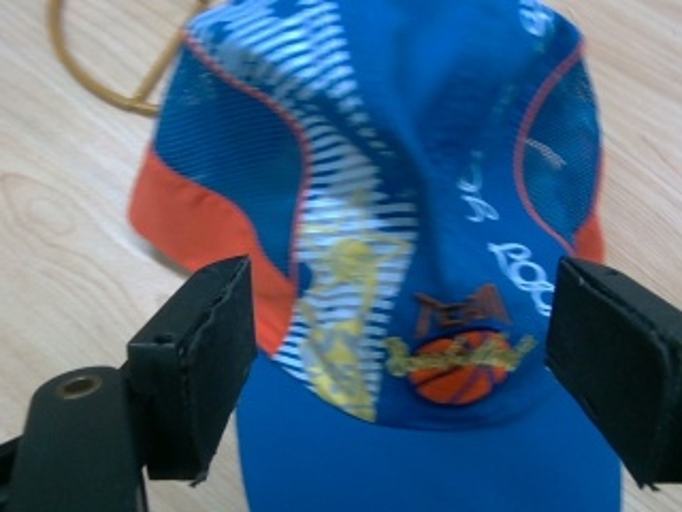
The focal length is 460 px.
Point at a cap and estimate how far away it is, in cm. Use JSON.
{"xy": [391, 214], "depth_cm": 14.0}
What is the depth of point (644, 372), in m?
0.07
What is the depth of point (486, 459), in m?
0.16
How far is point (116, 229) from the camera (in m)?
0.21
